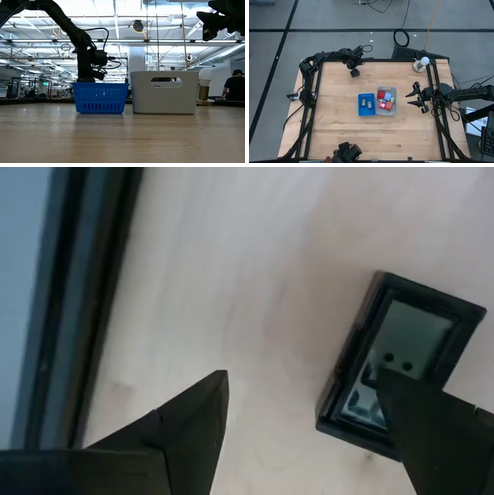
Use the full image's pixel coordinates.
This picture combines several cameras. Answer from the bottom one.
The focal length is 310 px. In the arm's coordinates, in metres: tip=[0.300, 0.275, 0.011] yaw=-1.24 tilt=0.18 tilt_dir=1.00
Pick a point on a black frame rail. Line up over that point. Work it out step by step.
Black frame rail: pixel (98, 264)
Where the gripper would land: (303, 369)
Error right in the picture ≈ -0.072 m
Error up in the picture ≈ 0.040 m
Picture right, in the arm's axes = (cos(yaw), sin(yaw)) = (cos(-1.24), sin(-1.24)) = (0.325, -0.946)
Picture up, in the arm's axes = (-sin(yaw), cos(yaw)) = (0.946, 0.325)
Move = error right × picture right + error up × picture up = -0.072 × (0.325, -0.946) + 0.040 × (0.946, 0.325) = (0.014, 0.081) m
Target = tip + move = (0.300, 0.275) + (0.014, 0.081) = (0.314, 0.356) m
Length of the move = √(0.014² + 0.081²) = 0.082 m
Already lined up (within 0.02 m)? 0.082 ≥ 0.02, so no
